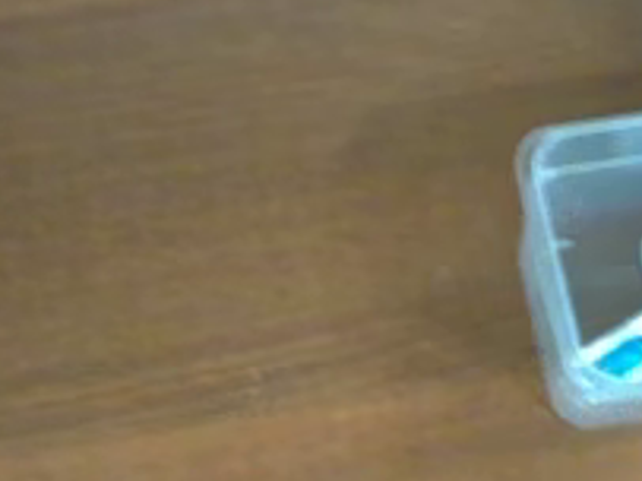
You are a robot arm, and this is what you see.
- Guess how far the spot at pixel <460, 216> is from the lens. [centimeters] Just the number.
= 57.9
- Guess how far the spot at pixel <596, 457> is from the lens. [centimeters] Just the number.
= 51.5
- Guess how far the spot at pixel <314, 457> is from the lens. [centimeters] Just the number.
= 52.4
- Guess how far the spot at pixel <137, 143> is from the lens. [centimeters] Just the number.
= 61.1
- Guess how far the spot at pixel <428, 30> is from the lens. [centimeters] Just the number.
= 63.5
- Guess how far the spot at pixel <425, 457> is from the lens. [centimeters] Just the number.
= 52.0
